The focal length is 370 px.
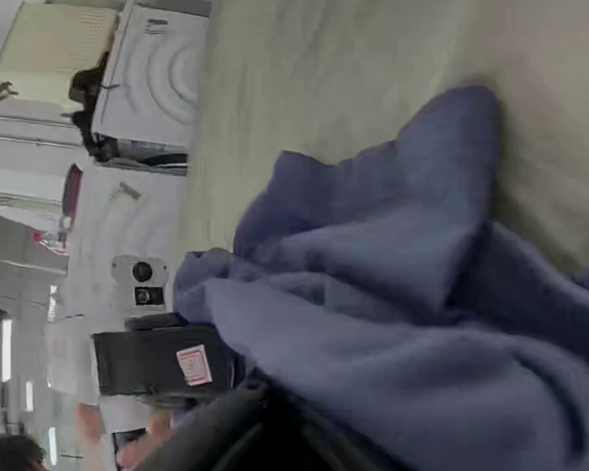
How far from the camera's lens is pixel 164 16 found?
1184mm

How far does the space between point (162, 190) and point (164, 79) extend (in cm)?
39.7

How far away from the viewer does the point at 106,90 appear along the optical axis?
108.8 cm

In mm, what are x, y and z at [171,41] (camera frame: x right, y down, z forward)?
(-446, -694, 1181)

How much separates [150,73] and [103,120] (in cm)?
23.3

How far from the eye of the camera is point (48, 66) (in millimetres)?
1118

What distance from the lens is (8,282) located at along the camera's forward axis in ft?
8.853

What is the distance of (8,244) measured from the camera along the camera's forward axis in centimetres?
273.6

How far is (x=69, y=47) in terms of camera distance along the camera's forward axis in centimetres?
115.0

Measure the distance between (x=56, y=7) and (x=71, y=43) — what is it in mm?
220

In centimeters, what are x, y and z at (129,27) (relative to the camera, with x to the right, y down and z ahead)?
(-60.9, -75.0, 113.5)

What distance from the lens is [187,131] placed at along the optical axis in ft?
3.812

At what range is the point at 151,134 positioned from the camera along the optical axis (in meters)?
1.126

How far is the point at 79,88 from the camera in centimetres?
110.3

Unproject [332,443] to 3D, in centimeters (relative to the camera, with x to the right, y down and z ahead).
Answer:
(0.8, 4.5, 7.3)

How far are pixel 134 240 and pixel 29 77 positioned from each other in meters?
0.786
